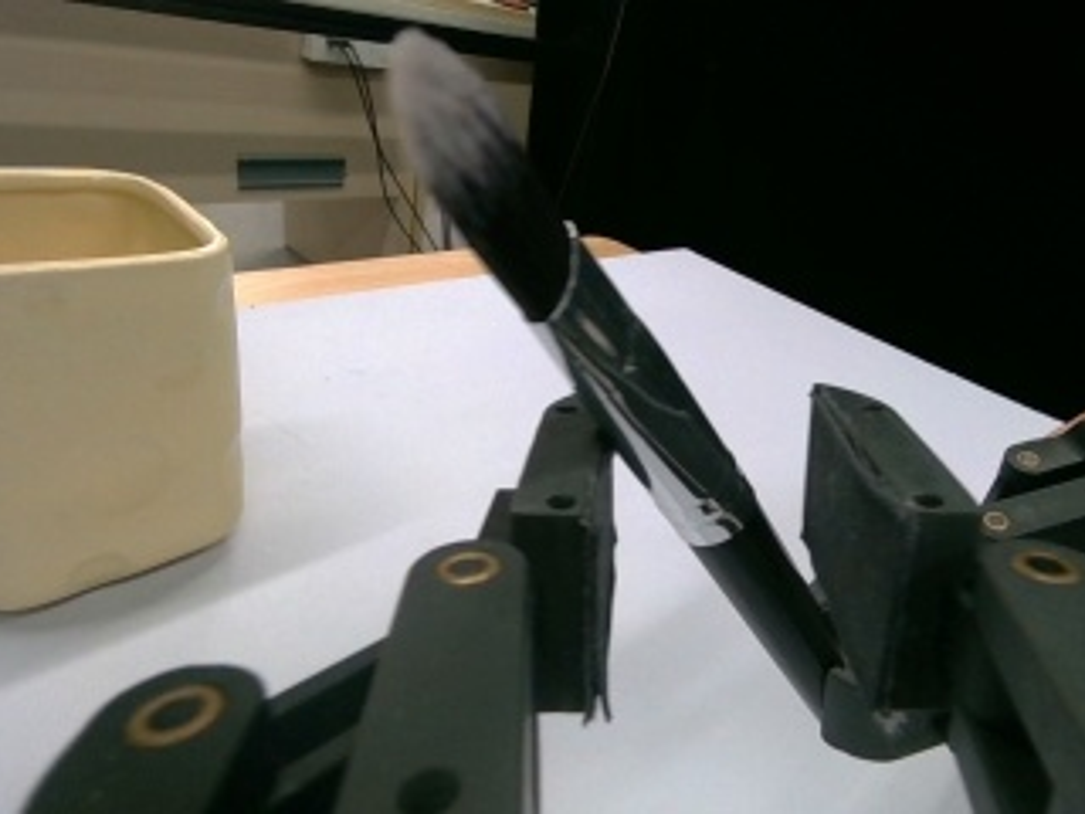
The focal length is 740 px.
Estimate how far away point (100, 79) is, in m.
1.16
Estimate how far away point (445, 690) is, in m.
0.05
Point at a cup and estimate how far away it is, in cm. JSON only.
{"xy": [79, 449], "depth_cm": 19.7}
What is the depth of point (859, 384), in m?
0.50
